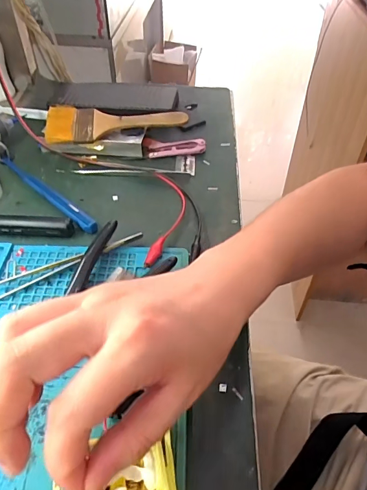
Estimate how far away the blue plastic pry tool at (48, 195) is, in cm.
40.1
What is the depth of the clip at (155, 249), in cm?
33.9
